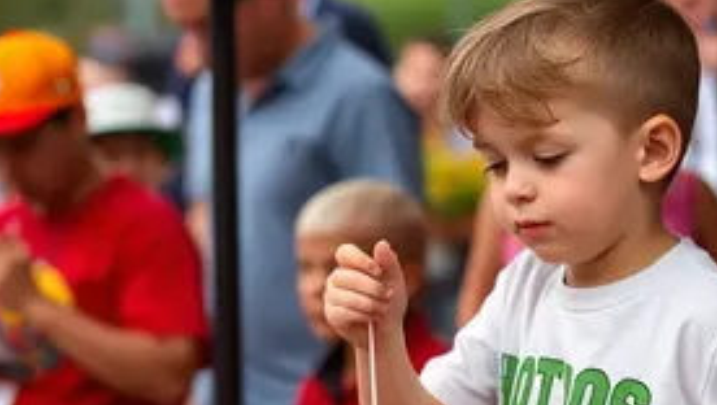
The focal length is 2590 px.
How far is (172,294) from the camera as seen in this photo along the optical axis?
5034 mm

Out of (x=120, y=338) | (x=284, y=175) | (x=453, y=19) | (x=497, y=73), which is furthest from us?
(x=453, y=19)

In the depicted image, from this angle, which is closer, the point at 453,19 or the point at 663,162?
the point at 663,162

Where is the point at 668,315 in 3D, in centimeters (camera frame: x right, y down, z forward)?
(35, 13, 292)

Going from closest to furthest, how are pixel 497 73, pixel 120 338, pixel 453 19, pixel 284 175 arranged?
1. pixel 497 73
2. pixel 120 338
3. pixel 284 175
4. pixel 453 19

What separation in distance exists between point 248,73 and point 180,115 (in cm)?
333

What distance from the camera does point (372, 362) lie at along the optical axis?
2.89m

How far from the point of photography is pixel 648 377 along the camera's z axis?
2890 millimetres

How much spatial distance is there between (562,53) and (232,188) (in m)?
2.26

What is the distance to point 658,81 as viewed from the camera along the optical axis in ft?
9.64

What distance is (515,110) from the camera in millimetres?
2847

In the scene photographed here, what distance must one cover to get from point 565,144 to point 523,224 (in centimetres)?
10

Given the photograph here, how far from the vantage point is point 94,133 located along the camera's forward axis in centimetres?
792

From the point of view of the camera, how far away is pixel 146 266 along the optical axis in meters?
5.03

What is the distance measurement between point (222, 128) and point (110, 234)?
30 centimetres

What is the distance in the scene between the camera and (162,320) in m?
5.00

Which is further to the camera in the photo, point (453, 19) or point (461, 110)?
point (453, 19)

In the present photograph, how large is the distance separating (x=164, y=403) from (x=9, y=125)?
612mm

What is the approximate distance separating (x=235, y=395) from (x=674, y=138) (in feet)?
7.03

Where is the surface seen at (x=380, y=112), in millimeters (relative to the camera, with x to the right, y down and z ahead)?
(51, -204, 5940)

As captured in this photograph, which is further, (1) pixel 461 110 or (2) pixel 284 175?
(2) pixel 284 175

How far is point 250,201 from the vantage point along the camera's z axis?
6.01m

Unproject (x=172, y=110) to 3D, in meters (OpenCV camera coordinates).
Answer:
(-0.77, -0.38, 10.94)
